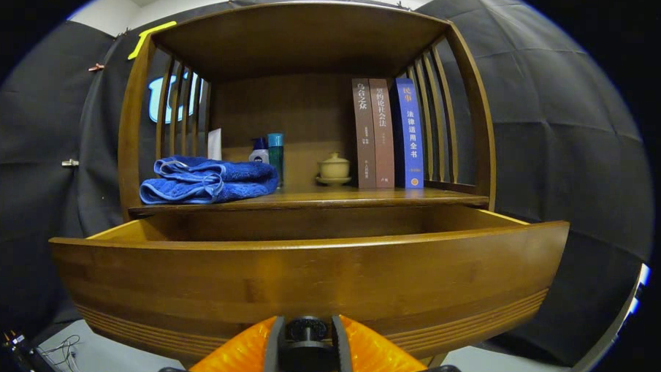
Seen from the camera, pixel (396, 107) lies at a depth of 453 millimetres.
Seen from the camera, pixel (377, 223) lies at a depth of 400 millimetres.
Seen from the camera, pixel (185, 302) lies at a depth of 115 millimetres.
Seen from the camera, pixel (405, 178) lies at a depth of 452 millimetres.
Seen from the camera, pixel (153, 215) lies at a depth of 288 millimetres.
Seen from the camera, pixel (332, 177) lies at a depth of 523 millimetres.
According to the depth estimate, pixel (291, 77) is 594 millimetres from the camera.
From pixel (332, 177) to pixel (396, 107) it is 223 millimetres.
